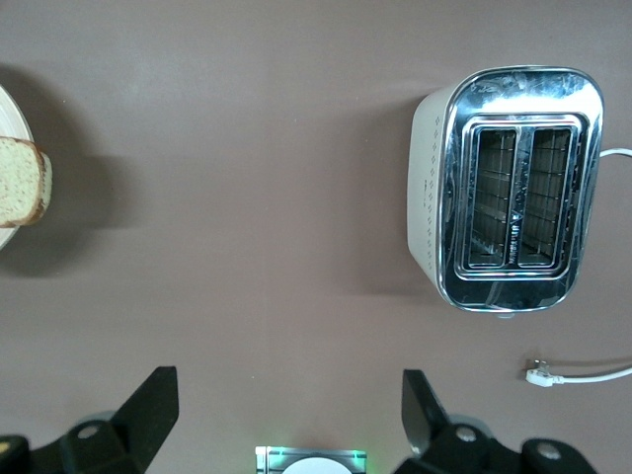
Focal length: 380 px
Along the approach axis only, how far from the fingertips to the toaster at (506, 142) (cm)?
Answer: 23.7
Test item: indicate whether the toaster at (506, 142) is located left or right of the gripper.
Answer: right
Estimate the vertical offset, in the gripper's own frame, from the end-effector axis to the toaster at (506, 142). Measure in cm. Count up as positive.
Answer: 13.1
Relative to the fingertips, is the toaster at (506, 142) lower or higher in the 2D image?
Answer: higher
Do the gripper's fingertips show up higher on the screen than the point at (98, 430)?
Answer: yes
